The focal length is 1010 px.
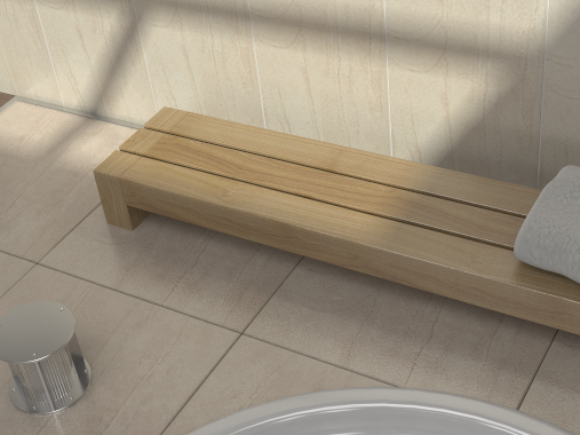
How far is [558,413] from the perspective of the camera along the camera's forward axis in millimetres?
1629

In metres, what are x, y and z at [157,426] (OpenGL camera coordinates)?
(-0.22, -0.35, -1.68)

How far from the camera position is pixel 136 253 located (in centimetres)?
205

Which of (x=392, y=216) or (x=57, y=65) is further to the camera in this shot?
(x=57, y=65)

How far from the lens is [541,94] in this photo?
6.04 ft

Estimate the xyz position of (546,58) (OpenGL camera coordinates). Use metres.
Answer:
(0.44, 0.28, -1.79)

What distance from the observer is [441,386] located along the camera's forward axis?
5.56ft

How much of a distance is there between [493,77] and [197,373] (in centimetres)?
76

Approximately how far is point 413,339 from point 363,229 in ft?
0.70

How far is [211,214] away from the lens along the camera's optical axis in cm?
195

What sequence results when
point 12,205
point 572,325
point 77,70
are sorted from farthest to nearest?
1. point 77,70
2. point 12,205
3. point 572,325

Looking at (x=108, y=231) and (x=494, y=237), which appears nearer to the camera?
(x=494, y=237)

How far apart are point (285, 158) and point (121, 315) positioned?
45 centimetres

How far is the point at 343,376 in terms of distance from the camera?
1.73 metres

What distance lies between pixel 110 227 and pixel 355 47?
634mm

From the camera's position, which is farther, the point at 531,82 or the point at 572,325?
the point at 531,82

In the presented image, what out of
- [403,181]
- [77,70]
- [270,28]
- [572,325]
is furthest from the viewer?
[77,70]

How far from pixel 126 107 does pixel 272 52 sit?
0.50m

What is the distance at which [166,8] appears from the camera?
2.17 m

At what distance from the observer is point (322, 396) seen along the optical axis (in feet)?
5.50

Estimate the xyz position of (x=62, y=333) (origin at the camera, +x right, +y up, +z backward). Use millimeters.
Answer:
(-384, -196, -1693)

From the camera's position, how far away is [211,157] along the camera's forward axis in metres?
2.05

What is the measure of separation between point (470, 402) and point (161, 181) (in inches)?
29.5
